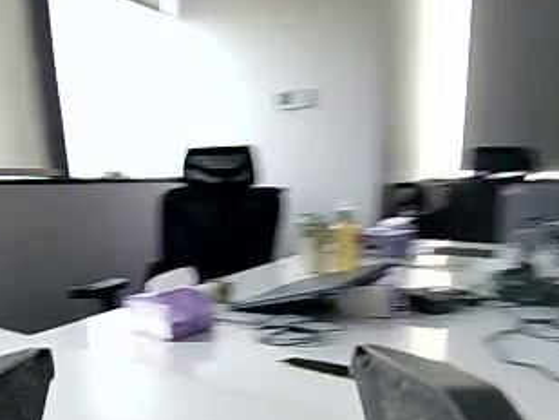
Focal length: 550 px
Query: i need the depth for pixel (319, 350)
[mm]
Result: About 756 millimetres
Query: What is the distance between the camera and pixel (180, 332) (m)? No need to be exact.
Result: About 0.79 metres
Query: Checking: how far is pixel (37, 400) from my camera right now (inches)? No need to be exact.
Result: About 3 inches
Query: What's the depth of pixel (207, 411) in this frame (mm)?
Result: About 545 millimetres
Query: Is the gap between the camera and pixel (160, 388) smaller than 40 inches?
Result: Yes
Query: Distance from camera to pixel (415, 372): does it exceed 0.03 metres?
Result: Yes
